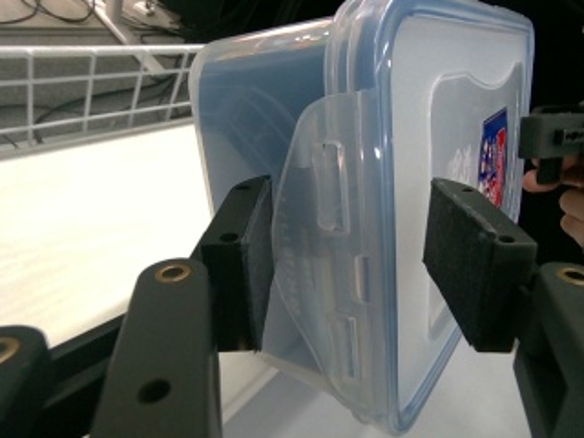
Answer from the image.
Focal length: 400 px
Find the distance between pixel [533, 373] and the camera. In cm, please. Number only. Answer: 6.9
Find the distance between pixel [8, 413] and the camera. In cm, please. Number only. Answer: 5.5
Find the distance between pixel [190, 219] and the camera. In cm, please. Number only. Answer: 46.1
